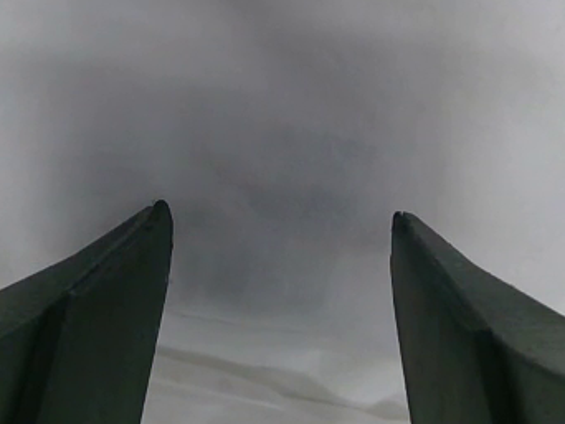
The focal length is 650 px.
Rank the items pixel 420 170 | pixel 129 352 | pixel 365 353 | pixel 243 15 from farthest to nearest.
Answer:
pixel 365 353, pixel 420 170, pixel 243 15, pixel 129 352

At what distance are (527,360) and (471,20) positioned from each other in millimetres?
110

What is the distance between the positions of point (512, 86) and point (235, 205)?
7.9 cm

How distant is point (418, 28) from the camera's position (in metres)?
0.15

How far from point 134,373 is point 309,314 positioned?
0.07 meters

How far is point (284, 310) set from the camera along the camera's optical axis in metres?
0.18

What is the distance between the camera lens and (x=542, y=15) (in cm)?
15.6

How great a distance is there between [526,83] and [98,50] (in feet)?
0.36

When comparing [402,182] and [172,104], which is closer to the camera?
[172,104]

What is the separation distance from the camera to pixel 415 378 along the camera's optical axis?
0.12 m

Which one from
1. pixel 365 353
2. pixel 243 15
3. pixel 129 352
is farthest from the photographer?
pixel 365 353

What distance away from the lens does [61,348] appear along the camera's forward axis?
0.09 metres

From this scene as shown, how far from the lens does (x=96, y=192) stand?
158 millimetres

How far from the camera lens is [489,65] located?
16.3 centimetres

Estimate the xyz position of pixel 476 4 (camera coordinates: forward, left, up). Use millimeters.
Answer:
(152, -48, 51)

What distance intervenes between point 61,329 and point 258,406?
0.12 meters

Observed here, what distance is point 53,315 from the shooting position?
88 millimetres

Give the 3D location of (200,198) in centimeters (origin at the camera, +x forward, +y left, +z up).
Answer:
(16.4, 2.0, 0.4)

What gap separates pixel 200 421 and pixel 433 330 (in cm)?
11.2

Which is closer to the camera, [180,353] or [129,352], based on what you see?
[129,352]

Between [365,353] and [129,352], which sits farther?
[365,353]

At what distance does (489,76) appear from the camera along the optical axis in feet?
0.54

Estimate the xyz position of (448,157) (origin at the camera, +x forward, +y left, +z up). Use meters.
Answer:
(0.175, -0.045, 0.015)
